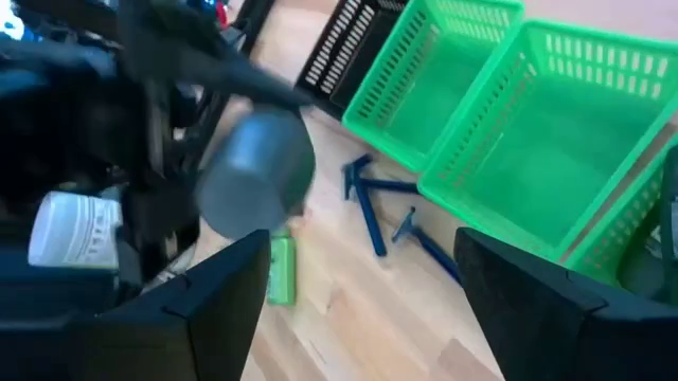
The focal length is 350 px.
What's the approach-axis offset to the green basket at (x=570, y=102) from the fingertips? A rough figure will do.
18 cm
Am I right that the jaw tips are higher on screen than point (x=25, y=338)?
yes
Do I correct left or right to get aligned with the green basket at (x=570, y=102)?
right
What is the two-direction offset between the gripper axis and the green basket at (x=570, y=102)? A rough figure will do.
right by 17 cm and up by 3 cm
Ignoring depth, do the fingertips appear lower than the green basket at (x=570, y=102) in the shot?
yes
